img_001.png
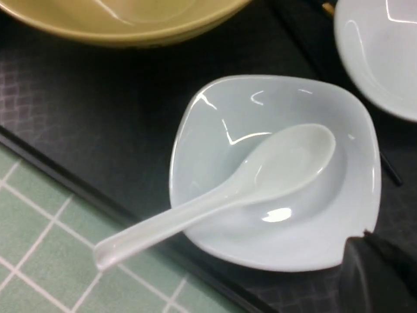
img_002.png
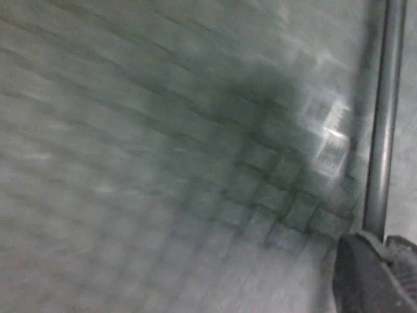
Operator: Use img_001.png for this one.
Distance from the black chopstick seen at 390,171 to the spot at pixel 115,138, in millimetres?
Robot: 189 millimetres
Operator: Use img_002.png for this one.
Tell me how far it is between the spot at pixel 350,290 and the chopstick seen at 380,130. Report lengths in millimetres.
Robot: 51 millimetres
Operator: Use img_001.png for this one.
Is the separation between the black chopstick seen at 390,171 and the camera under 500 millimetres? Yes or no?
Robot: Yes
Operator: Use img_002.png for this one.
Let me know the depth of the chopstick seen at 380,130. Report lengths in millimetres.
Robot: 114 millimetres
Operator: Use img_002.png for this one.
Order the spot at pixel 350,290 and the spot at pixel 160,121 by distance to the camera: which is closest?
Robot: The spot at pixel 350,290
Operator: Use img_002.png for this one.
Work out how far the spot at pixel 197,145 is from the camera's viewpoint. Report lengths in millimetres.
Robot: 123 millimetres
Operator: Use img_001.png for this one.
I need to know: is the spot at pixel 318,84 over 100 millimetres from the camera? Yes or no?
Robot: Yes
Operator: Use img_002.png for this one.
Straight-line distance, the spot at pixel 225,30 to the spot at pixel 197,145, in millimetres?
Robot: 35 millimetres
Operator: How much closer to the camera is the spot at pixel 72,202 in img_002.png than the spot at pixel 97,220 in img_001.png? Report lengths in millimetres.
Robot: 134 millimetres
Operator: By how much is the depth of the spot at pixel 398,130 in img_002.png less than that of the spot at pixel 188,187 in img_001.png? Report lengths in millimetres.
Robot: 122 millimetres
